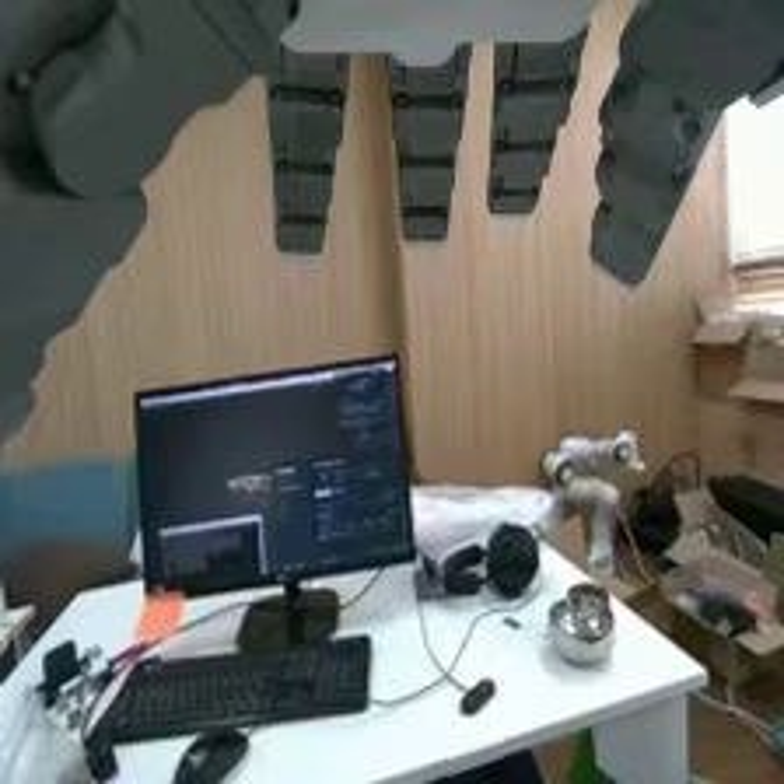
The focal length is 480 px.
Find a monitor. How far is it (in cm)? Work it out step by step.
Position in the image: (274, 477)
Opposite edges: (142, 492), (403, 464)
Apparent size = sqrt((403 - 142)^2 + (492 - 464)^2) = 262 px
Actual size: about 52.6 cm
Depth = focal length * actual size / apparent size = 480 * 52.6 / 262 = 96.4 cm
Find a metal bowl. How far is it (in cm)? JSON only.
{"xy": [582, 624], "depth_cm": 81.3}
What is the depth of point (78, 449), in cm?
246.8
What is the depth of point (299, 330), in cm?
266.5
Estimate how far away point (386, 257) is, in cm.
275.7
